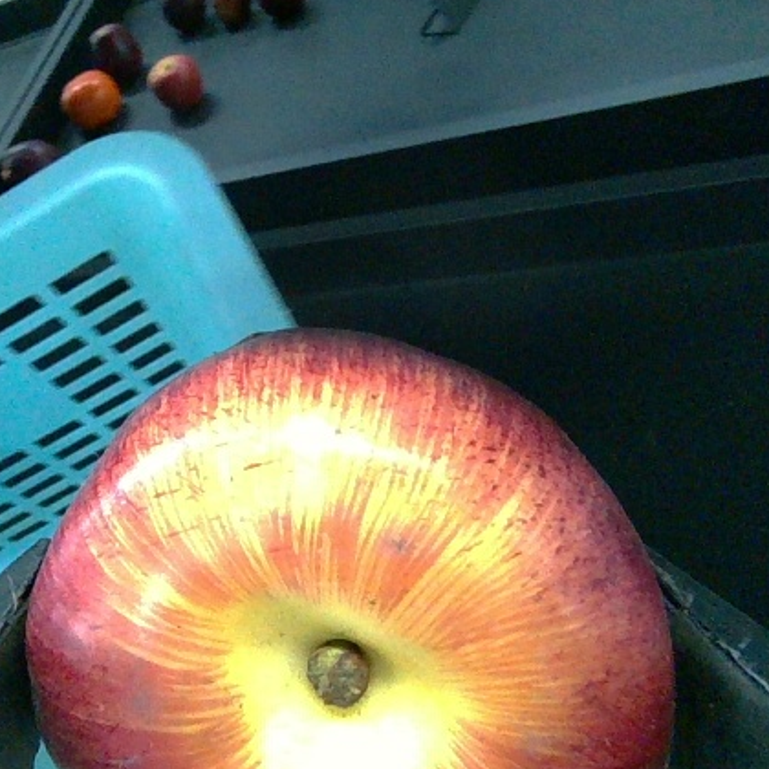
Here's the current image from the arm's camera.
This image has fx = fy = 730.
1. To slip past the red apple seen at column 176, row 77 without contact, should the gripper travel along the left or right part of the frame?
right
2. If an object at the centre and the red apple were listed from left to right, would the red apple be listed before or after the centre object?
before
